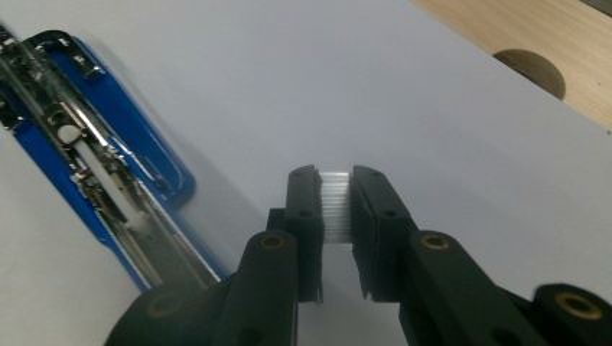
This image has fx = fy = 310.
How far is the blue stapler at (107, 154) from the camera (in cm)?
14.2
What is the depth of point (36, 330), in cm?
13.6
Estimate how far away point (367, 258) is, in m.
0.079
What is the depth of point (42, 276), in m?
0.144
